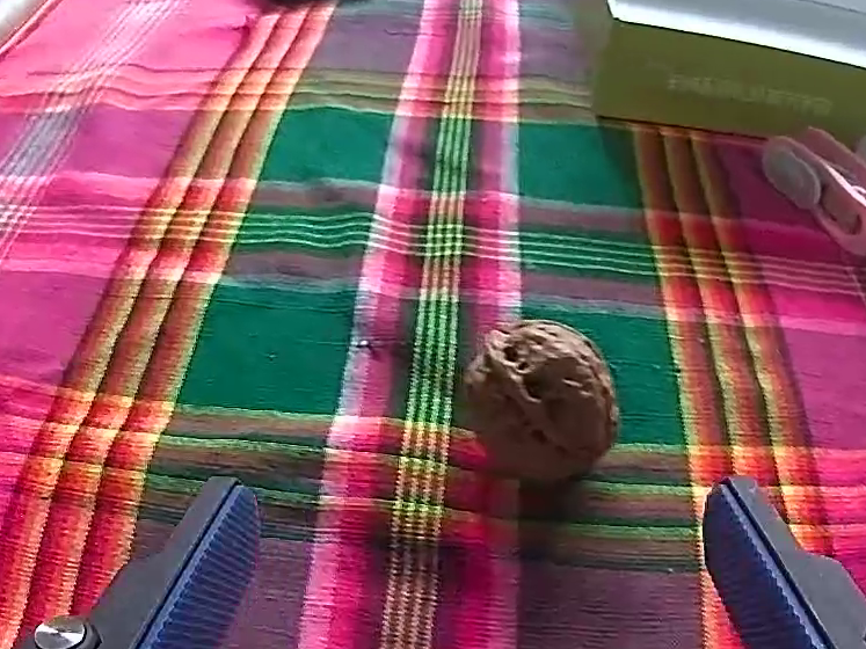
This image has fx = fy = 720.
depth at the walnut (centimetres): 12.8
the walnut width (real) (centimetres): 2.9
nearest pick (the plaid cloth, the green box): plaid cloth
